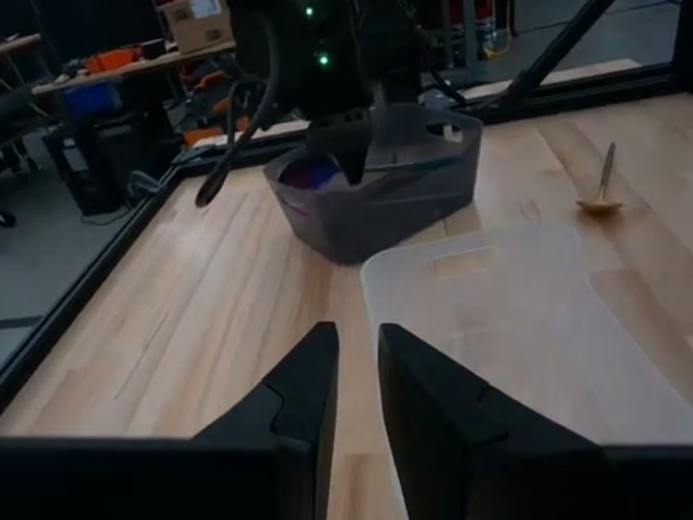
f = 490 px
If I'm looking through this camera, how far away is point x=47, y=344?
Point x=47, y=344 sits about 44.8 cm away.
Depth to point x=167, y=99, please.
315.6 cm.
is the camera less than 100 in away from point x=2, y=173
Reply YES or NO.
NO.
